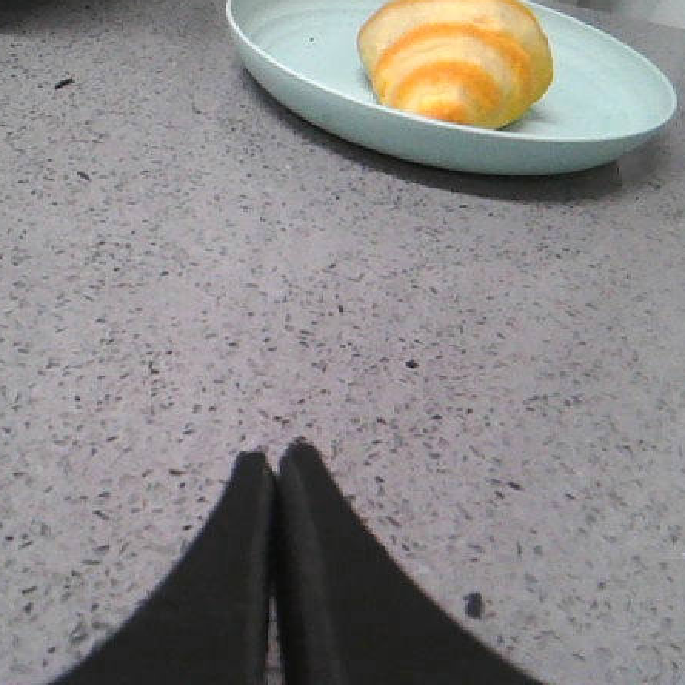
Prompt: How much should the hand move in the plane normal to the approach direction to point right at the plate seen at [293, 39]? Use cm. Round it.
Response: right by 1cm; up by 6cm

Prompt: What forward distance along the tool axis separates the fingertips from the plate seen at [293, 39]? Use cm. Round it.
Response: about 30cm

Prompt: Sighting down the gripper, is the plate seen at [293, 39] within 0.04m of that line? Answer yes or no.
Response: no

